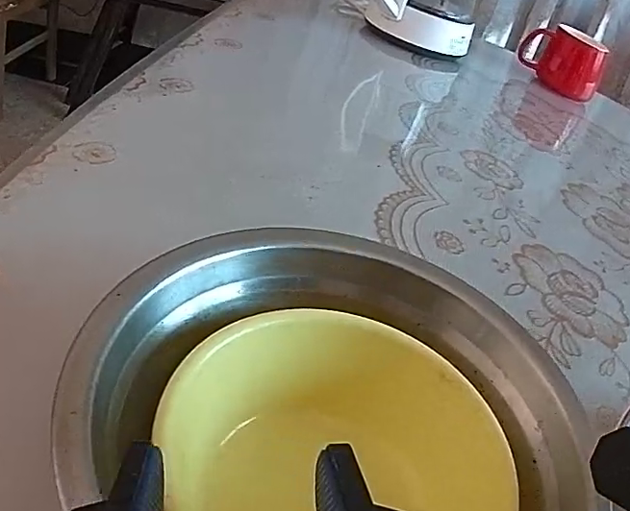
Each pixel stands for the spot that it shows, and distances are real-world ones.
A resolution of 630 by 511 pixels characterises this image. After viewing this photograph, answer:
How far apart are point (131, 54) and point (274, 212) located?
1.889m

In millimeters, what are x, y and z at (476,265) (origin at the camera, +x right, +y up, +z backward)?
(97, -5, -346)

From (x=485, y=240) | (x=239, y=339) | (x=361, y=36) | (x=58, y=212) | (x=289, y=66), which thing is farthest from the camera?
(x=361, y=36)

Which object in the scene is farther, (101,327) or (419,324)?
(419,324)

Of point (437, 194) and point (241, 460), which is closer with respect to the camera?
point (241, 460)

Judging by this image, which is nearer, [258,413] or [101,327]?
[101,327]

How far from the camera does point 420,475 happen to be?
0.201 meters

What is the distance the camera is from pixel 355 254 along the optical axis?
227mm

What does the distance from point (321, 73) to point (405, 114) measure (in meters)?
0.085

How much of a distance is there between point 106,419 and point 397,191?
27.4 centimetres

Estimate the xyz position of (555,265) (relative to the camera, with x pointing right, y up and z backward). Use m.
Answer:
(0.163, -0.004, -0.378)

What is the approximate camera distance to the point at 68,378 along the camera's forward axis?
0.146 m

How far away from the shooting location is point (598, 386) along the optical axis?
0.294 meters

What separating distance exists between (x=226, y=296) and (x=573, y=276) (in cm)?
26.8

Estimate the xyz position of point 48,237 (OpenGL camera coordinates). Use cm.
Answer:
(-12.6, 1.0, -26.1)

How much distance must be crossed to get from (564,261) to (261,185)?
0.212 meters

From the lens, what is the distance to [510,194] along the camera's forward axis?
0.437m

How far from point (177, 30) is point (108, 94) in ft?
5.723

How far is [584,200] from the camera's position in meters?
0.484

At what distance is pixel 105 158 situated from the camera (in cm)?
32.5

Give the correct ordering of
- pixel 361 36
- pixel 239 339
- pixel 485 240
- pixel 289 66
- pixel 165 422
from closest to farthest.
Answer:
pixel 165 422 → pixel 239 339 → pixel 485 240 → pixel 289 66 → pixel 361 36

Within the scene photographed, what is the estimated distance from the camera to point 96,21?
1967mm

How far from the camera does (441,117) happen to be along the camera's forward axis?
1.702 ft
